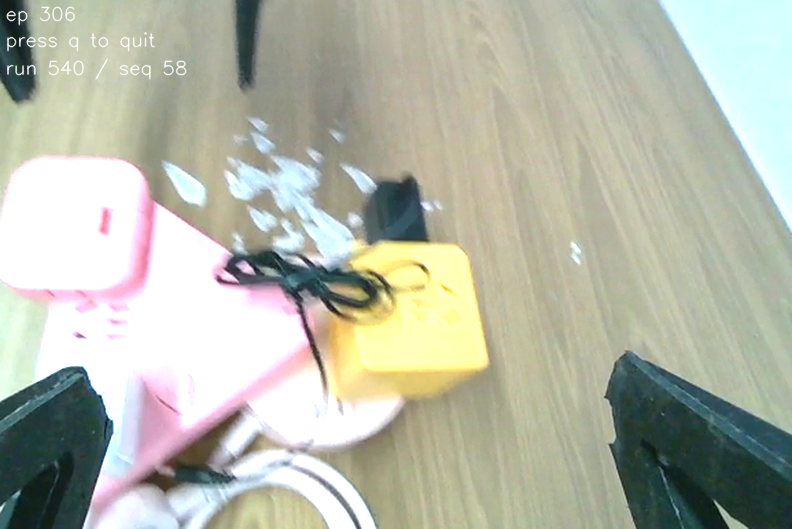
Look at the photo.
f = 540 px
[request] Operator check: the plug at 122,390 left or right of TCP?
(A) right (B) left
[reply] B
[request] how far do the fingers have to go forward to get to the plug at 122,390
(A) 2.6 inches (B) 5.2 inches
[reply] A
